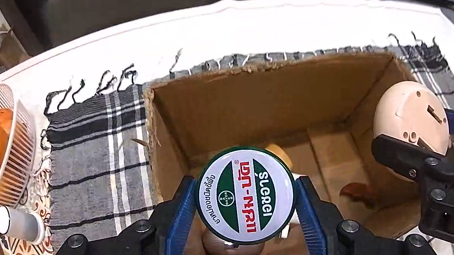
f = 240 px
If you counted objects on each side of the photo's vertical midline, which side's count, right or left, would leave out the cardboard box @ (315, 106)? left
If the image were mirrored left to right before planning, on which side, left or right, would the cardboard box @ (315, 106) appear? left
